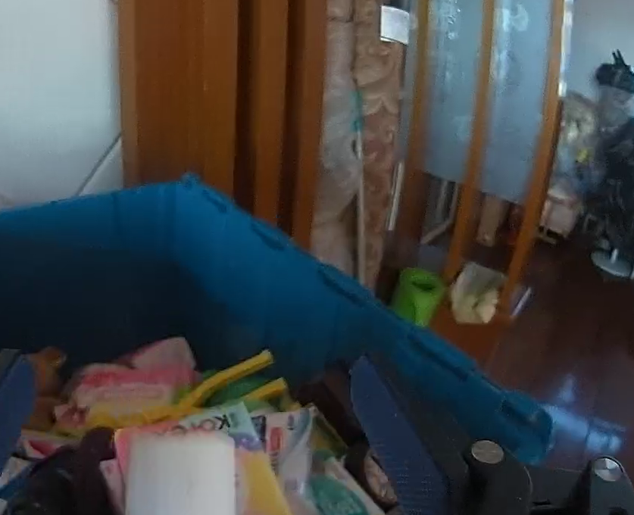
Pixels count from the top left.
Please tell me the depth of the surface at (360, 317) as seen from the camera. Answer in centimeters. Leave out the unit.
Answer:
40.5
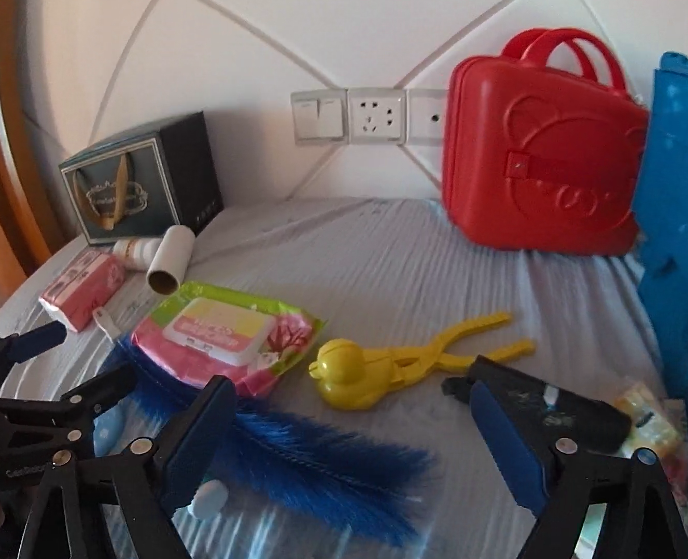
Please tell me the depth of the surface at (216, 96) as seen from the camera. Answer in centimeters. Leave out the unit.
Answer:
41.6
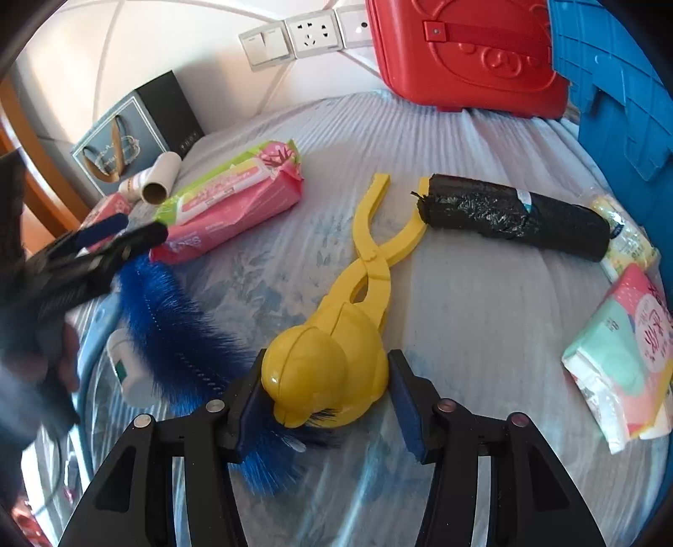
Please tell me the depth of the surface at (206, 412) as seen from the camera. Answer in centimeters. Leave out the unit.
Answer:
7.1
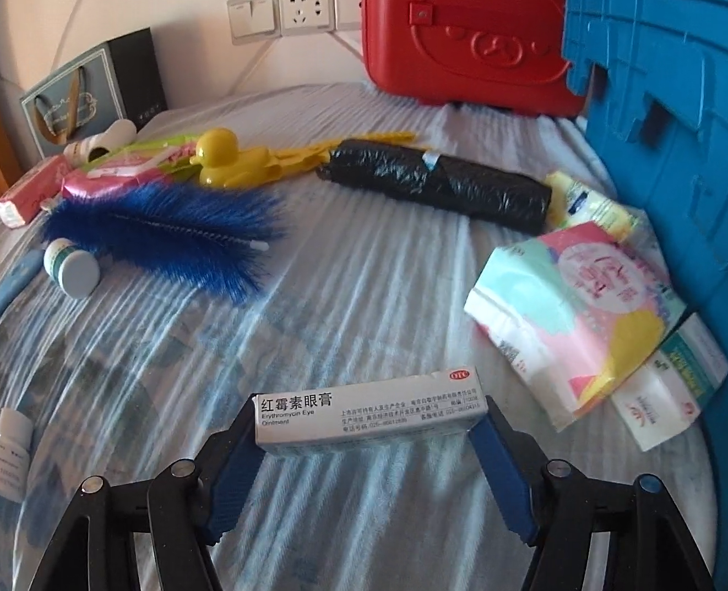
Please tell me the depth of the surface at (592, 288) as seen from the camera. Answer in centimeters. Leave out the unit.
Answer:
11.6
